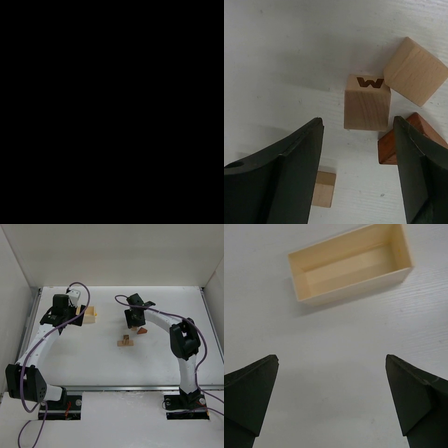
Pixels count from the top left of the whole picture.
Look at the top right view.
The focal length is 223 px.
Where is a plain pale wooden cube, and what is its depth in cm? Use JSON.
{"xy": [416, 71], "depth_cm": 13.5}
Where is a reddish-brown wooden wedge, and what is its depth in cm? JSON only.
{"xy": [385, 150], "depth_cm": 17.2}
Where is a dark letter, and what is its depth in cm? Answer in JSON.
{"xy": [362, 83], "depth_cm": 15.4}
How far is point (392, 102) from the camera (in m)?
0.18
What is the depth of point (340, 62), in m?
0.16
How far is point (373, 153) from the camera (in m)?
0.20
